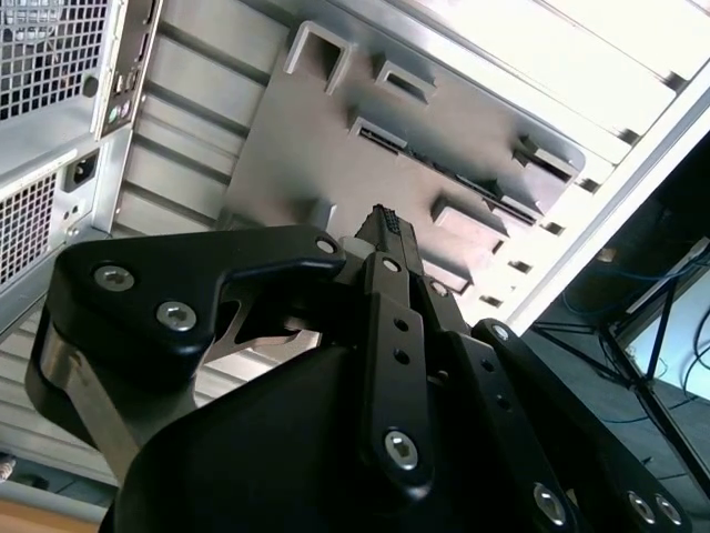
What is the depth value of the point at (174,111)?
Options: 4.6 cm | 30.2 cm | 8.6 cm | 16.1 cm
30.2 cm

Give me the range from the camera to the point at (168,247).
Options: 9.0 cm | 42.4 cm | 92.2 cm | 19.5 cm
9.0 cm

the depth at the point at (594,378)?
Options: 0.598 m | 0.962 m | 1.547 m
1.547 m

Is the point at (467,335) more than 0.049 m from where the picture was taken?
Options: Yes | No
Yes

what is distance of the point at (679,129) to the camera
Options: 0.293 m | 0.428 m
0.293 m

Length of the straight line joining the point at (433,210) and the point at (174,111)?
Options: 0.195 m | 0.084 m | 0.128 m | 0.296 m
0.195 m

